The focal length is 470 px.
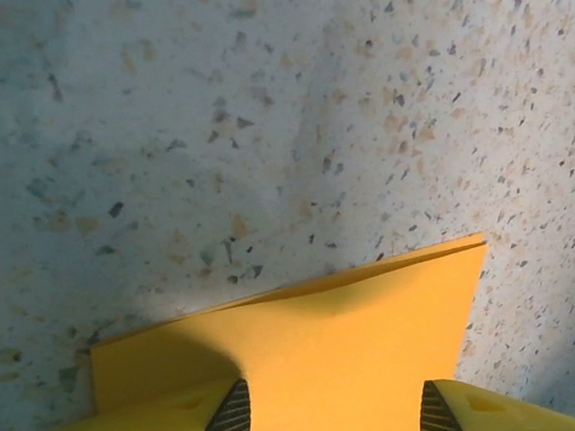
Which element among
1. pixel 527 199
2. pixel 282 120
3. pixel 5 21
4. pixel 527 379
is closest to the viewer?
pixel 5 21

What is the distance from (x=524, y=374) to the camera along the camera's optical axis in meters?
0.172

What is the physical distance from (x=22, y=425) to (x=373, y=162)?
0.073 metres

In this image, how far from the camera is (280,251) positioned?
3.42 inches

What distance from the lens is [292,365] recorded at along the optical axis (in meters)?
0.098

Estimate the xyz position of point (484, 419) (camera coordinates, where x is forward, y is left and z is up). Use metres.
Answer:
(0.067, -0.030, -0.031)

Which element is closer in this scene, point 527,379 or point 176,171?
point 176,171

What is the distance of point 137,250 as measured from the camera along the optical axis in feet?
0.237

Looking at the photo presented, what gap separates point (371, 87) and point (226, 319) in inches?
1.93

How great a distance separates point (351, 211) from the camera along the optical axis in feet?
0.305

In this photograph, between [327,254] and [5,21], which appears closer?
[5,21]

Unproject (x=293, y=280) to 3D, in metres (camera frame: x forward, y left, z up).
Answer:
(0.091, -0.001, -0.013)

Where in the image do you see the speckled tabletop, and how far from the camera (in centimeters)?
[424,84], 9.2 centimeters

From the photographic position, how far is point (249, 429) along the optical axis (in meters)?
0.097

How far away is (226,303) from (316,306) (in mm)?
20

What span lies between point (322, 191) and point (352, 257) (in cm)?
1.8

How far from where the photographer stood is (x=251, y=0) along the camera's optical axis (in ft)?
0.224

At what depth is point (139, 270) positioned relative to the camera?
0.074 m
